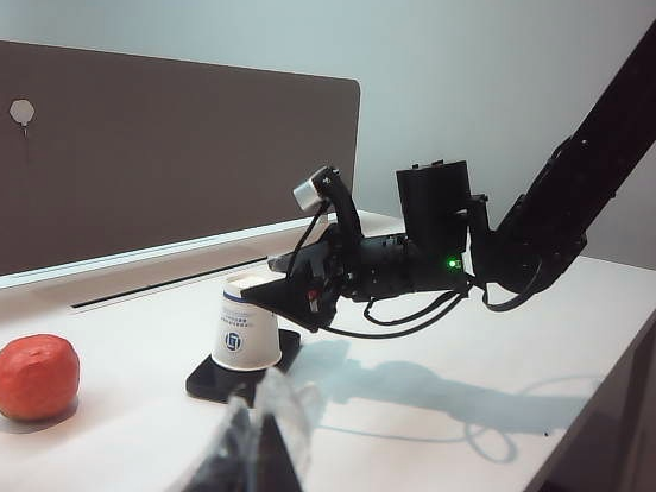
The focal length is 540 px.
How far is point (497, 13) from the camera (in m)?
1.310
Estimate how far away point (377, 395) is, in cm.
54.4
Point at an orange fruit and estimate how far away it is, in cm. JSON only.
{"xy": [35, 372], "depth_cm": 44.6}
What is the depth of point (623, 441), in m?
1.059
